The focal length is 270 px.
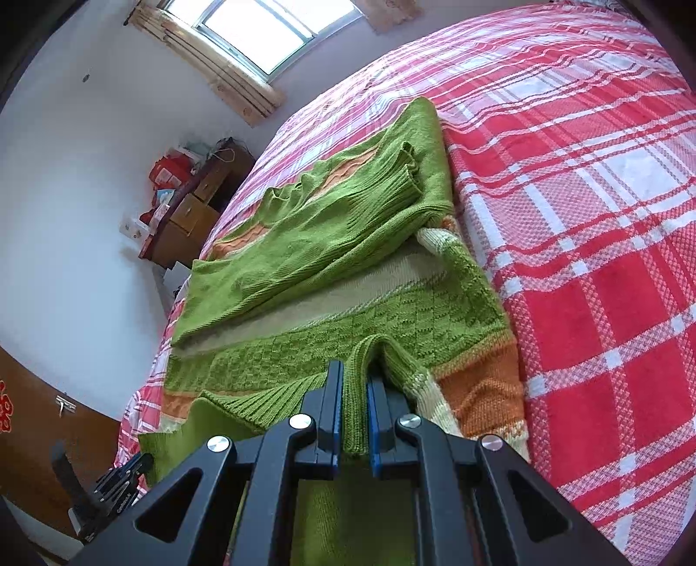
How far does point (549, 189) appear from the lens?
0.110m

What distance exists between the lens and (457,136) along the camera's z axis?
178 millimetres

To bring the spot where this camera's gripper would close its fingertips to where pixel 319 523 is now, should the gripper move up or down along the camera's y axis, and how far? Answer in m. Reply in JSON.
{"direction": "down", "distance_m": 0.070}

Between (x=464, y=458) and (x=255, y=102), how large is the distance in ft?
7.602

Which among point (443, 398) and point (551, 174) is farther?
point (551, 174)

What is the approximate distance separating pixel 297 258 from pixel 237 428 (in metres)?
0.136

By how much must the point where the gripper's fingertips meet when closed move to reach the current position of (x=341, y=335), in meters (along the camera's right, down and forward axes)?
(-0.006, -0.016, 0.025)

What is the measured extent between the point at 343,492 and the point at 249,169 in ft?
7.909

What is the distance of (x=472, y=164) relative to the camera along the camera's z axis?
0.154 meters

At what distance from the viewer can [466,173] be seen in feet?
0.471

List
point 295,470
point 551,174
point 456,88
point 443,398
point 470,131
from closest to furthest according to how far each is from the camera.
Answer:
point 295,470 → point 443,398 → point 551,174 → point 470,131 → point 456,88

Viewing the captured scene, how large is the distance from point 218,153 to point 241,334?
217.2 cm

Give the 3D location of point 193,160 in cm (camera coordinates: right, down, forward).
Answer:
(-139.5, -123.2, 184.3)

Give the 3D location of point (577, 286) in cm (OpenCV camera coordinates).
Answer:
(9.7, -0.5, 8.3)

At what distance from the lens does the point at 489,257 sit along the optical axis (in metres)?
0.115

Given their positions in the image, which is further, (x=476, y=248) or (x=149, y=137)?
(x=149, y=137)

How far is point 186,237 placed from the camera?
1443mm

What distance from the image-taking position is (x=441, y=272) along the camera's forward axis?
129 mm

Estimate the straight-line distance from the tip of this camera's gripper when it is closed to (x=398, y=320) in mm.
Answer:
35

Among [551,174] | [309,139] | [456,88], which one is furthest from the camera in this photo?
[309,139]

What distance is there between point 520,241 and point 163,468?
380 millimetres

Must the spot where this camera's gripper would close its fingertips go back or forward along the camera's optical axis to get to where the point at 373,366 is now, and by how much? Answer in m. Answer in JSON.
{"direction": "back", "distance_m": 0.021}

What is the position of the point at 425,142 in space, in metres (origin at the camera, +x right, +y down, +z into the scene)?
(0.056, -0.117, 0.170)

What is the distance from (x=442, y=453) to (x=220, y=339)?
0.814 feet

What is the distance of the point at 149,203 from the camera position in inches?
65.82

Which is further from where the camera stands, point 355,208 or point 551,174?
point 355,208

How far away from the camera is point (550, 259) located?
97 millimetres
